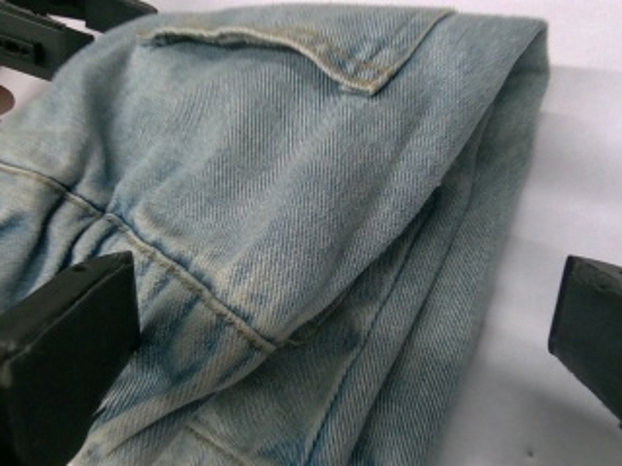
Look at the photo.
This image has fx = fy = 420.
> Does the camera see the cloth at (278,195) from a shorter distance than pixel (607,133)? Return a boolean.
true
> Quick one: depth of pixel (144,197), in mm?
119
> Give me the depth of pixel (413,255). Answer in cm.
12.1
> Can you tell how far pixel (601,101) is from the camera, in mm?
133
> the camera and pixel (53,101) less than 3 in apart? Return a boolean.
false
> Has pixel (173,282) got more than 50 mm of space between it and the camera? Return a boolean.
true
